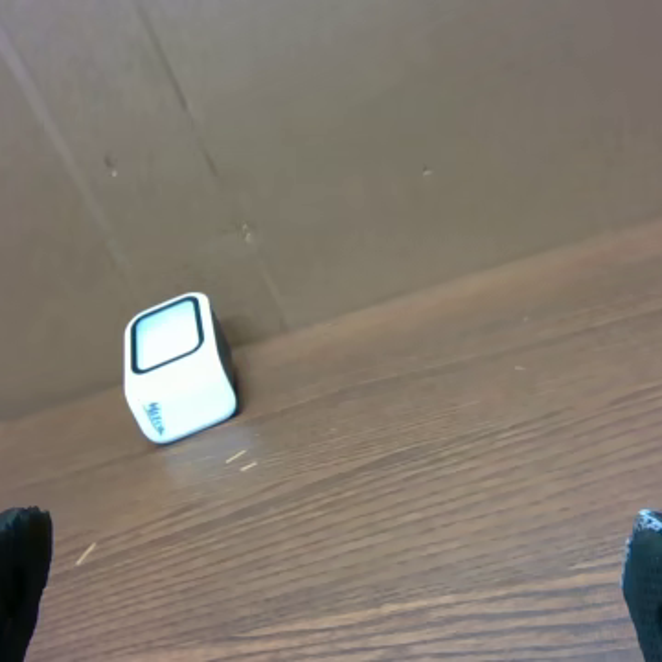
Is the scanner located at x=177, y=370 less than 25 cm from where the fingers end? Yes or no?
Answer:
No
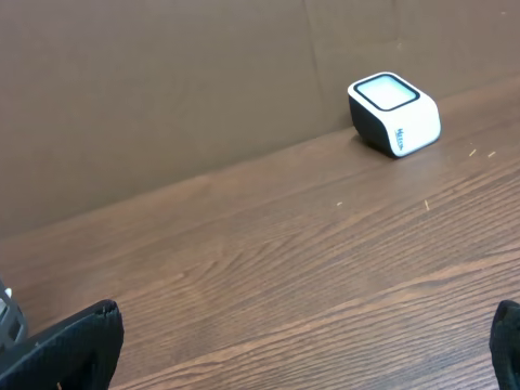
Is the scanner located at x=393, y=113 less than 20 cm from where the fingers end? Yes or no?
Answer:
No
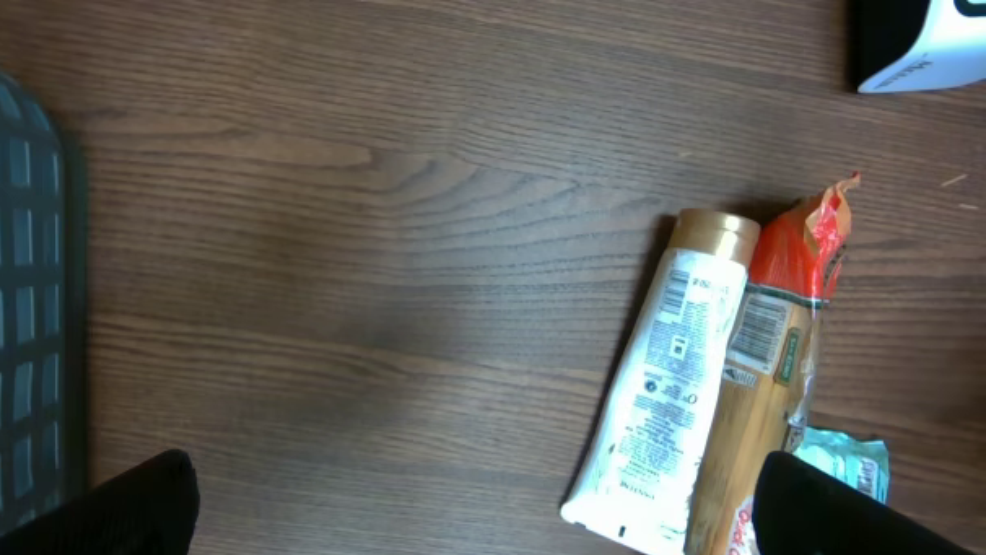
Is the tube located at x=672, y=391 less than 50 cm from where the fingers end? Yes or no?
Answer:
Yes
